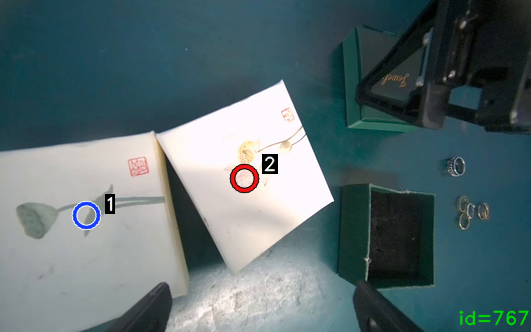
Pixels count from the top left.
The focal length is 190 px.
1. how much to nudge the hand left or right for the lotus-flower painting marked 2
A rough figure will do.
12mm left
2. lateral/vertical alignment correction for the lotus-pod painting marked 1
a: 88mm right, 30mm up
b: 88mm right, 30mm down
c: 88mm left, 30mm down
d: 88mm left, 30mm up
d
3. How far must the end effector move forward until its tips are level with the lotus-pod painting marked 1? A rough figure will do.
12mm
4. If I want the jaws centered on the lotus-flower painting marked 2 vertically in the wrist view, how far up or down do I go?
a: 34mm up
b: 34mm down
a
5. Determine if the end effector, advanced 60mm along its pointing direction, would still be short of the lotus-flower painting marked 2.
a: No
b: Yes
a
